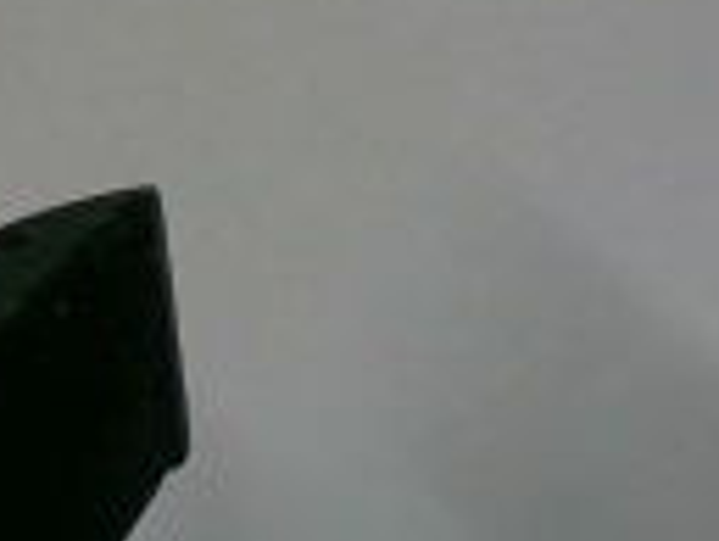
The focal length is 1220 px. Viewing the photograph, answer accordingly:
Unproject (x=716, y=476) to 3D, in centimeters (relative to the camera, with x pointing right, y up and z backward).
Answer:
(3.3, -1.9, -11.0)

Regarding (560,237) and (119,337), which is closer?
(119,337)

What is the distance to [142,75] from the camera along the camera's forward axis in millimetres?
166

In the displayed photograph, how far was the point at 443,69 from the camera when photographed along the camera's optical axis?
0.482ft

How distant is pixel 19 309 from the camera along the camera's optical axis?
0.255ft

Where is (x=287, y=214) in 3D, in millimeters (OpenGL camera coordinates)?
(-8, 7, -145)

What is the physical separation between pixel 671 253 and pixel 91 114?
80 millimetres

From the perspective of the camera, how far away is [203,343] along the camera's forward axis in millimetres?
140

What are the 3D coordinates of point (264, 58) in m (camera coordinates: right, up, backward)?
(-0.011, 0.027, -0.159)

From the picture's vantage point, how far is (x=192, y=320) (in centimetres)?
14.2

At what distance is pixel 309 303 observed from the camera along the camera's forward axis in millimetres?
138

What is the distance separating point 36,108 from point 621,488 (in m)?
0.10

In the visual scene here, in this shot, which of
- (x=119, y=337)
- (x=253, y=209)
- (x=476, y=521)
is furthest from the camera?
(x=253, y=209)

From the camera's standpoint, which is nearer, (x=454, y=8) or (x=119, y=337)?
(x=119, y=337)

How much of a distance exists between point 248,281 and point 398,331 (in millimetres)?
20

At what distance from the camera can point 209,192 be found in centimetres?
15.1

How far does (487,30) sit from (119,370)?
76mm

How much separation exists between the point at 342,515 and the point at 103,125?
66mm

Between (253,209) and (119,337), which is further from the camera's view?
(253,209)

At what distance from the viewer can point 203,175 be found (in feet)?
0.50

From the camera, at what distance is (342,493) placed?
4.92 inches

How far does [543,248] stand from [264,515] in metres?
0.04

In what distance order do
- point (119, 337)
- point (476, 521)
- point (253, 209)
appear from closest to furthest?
point (119, 337), point (476, 521), point (253, 209)
